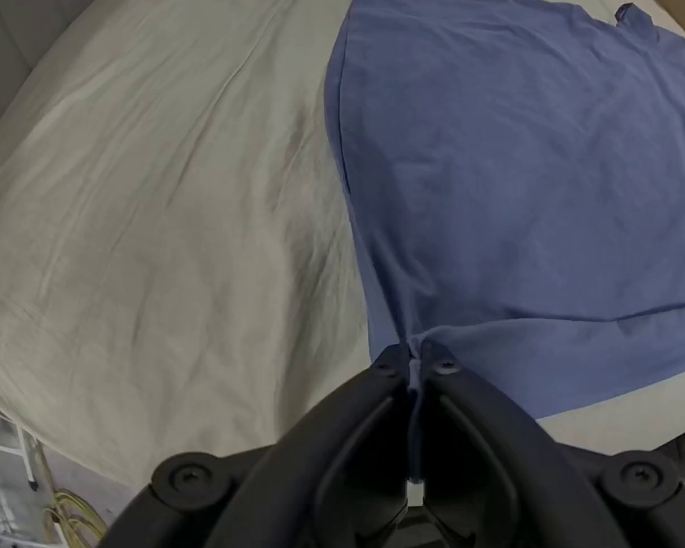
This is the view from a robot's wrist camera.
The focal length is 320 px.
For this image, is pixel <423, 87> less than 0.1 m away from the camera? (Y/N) N
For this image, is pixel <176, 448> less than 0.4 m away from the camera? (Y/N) Y
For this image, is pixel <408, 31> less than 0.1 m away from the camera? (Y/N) N
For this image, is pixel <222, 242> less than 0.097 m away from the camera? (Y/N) N
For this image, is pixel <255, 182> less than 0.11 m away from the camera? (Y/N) N
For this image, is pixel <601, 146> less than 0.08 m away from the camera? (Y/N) N
